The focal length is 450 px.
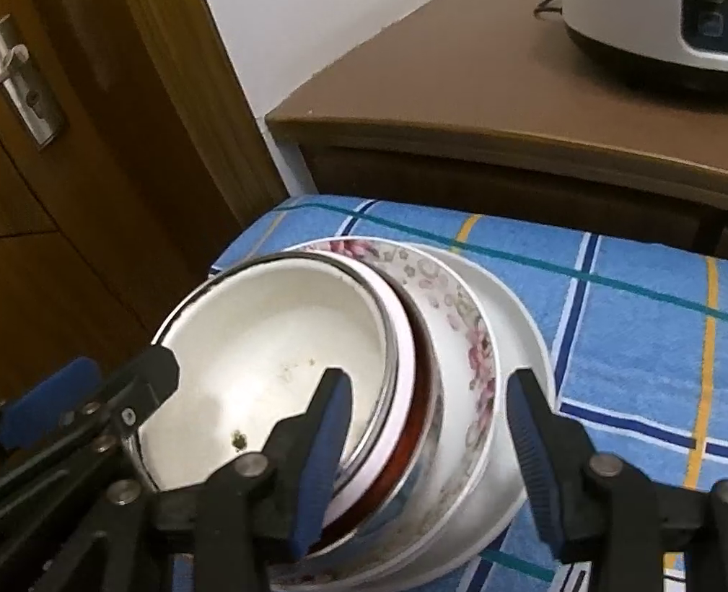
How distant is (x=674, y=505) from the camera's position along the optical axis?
6.3 centimetres

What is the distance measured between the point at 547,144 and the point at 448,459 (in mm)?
203

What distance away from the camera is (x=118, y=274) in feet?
1.64

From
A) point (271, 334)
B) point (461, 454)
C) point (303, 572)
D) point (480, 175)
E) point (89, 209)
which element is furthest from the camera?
point (89, 209)

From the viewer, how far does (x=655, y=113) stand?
23.7 cm

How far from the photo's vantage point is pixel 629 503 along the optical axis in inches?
2.41

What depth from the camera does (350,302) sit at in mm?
171

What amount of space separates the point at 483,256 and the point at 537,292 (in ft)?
0.14

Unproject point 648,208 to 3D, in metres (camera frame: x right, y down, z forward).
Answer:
(0.184, -0.056, 0.241)

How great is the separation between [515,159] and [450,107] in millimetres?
68

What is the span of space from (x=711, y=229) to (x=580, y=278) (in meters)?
0.11

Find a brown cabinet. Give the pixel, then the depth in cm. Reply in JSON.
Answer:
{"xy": [496, 122], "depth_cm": 27.2}

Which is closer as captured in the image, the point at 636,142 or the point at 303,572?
the point at 303,572

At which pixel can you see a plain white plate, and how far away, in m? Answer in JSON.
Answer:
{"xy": [525, 339], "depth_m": 0.210}

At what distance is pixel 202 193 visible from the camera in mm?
378

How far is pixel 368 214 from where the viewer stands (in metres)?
0.31

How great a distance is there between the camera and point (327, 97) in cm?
36.7

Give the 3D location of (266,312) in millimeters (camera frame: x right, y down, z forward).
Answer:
(-43, 7, 191)

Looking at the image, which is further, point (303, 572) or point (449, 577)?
point (449, 577)
